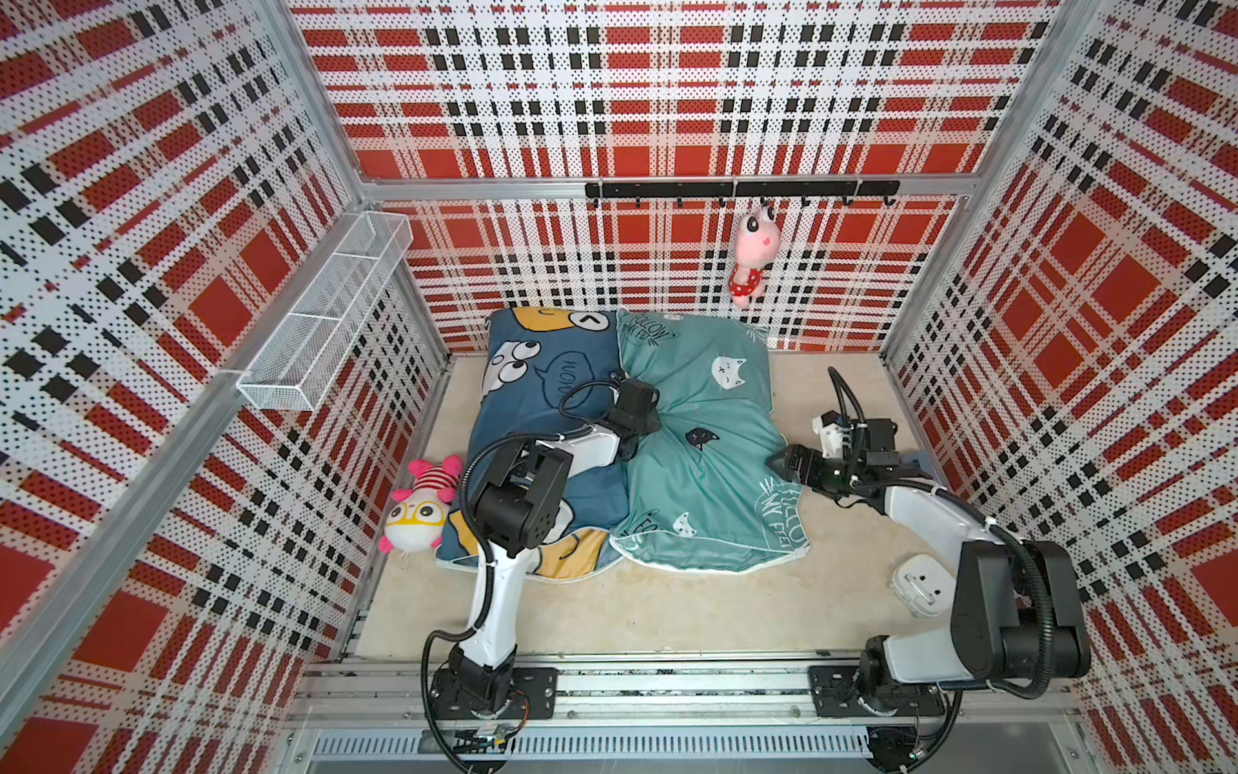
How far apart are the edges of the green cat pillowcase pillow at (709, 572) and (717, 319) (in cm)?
62.1
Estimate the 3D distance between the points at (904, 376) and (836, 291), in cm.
29.8
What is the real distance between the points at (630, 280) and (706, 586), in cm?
69.6
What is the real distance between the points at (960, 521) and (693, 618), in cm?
47.5
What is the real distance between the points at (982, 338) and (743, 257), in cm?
50.1
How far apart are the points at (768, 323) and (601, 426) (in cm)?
64.8
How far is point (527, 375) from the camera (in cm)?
98.7
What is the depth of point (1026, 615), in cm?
45.6
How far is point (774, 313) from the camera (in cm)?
121.1
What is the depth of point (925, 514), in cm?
56.8
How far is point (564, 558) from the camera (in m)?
0.888
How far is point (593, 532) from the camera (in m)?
0.910
